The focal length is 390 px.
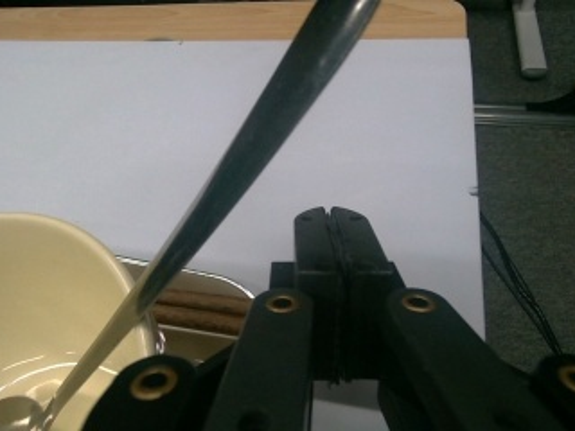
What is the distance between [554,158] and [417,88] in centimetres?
100.3

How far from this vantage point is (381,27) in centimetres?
30.5

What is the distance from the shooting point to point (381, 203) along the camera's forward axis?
180mm

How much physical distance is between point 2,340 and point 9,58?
0.920ft

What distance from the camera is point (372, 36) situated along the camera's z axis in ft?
0.981

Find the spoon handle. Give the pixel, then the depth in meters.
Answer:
[274, 135], 0.054 meters

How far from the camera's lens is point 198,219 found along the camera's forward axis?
0.221ft

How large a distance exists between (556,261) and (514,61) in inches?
28.94

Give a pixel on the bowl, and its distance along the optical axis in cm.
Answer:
(2, 297), 12.3 cm

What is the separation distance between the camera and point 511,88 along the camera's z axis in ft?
3.842

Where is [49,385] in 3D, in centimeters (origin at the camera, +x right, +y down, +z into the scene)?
(-7.9, 5.6, 13.0)

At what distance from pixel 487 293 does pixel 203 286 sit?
828 mm

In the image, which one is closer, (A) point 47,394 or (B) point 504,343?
(A) point 47,394

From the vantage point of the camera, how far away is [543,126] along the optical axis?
1.075 m

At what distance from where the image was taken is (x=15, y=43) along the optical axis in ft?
1.073

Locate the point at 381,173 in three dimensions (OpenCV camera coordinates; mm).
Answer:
(46, -21, 190)

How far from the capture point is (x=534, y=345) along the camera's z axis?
0.746m

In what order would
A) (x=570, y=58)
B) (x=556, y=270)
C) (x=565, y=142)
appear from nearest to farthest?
(x=556, y=270)
(x=565, y=142)
(x=570, y=58)

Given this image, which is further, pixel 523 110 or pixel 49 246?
pixel 523 110
